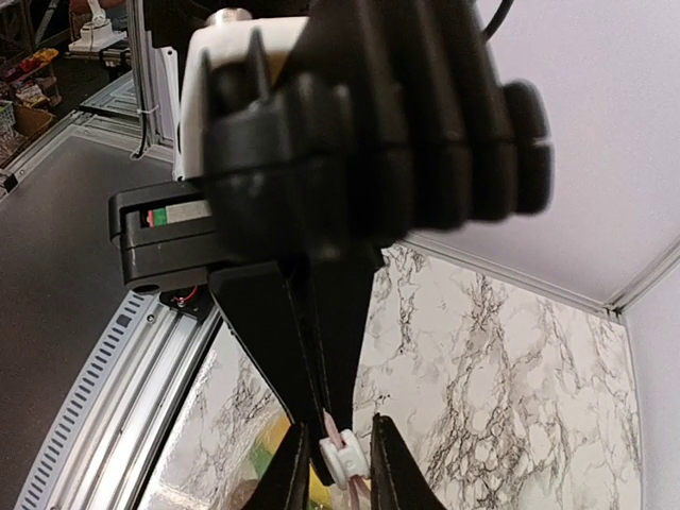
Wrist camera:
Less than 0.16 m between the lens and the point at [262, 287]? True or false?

true

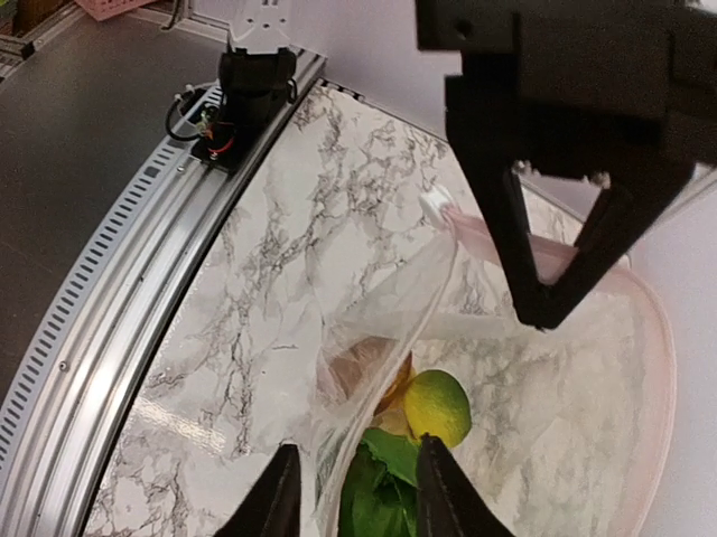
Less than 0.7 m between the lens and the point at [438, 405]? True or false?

true

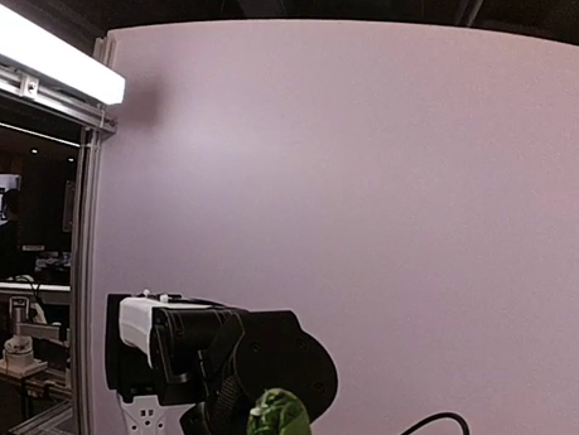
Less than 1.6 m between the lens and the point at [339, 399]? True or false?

true

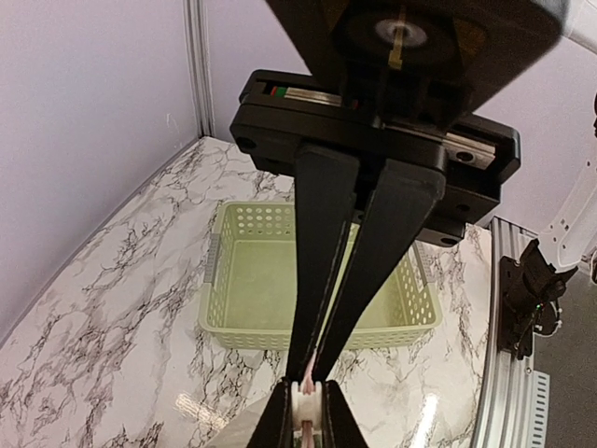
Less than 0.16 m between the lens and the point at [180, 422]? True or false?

false

